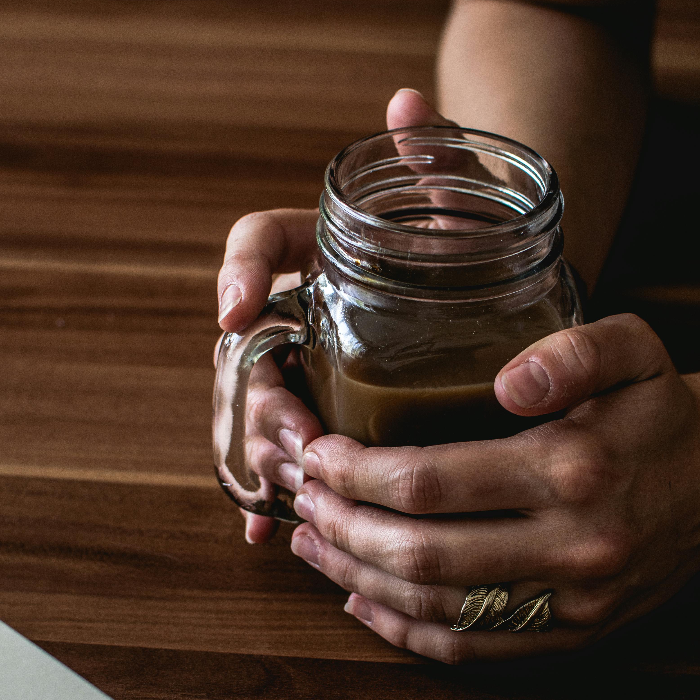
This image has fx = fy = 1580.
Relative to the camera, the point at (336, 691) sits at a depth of 536 millimeters.
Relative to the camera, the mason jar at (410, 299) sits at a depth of 509 millimeters.
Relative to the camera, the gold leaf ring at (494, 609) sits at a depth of 527 millimeters.
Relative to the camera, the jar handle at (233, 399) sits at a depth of 548 millimeters.
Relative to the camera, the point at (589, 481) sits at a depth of 514 millimeters.
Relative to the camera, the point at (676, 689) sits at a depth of 540 millimeters.
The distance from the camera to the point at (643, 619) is 565 millimeters.
